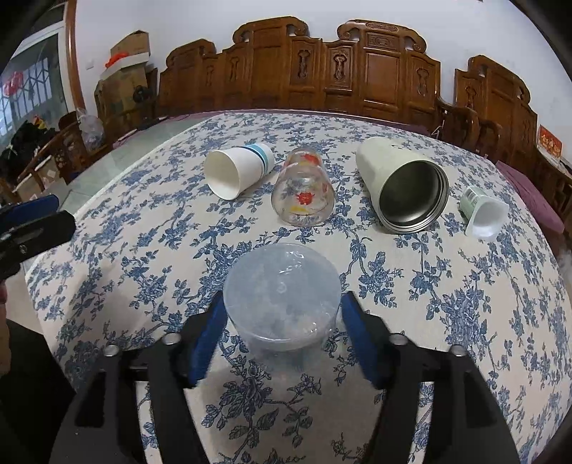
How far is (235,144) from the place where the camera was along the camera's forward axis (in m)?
0.444

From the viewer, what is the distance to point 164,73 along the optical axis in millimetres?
1284

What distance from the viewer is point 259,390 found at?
0.129 m

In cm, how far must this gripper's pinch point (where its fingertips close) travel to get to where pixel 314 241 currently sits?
11.0

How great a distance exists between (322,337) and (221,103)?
65.26 inches

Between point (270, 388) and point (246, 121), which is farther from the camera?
point (246, 121)

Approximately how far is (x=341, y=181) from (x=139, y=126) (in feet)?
6.005

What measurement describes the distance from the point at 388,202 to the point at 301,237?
4.41 inches

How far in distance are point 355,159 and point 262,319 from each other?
14.25 inches

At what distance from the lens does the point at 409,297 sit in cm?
17.3

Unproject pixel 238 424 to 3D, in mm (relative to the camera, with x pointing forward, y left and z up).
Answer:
(109, 32, -126)

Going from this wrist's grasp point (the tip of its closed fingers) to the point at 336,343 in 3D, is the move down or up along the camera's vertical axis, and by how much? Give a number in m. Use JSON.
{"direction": "down", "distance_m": 0.042}

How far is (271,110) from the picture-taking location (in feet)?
3.776

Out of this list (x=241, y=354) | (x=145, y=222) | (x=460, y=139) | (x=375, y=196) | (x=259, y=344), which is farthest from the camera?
(x=460, y=139)

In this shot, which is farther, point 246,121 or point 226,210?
point 246,121

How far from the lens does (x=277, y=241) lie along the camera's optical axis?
9.02 inches

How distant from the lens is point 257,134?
1.594 ft

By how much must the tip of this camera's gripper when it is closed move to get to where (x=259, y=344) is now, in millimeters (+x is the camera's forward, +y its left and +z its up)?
(-45, 12, -7)

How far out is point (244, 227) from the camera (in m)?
0.249

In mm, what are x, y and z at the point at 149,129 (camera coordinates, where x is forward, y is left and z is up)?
(783, 629, 518)

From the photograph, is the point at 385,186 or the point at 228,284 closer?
the point at 228,284

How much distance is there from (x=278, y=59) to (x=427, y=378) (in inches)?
60.46

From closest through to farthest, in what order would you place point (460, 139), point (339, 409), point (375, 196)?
1. point (339, 409)
2. point (375, 196)
3. point (460, 139)

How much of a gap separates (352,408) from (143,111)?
2.114 meters

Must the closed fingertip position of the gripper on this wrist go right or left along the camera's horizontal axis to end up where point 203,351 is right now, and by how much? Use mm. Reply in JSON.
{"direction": "left", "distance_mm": 33}

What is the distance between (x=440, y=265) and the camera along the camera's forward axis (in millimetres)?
193

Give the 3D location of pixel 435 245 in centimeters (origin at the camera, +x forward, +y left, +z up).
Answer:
(21.2, -17.6, -0.5)
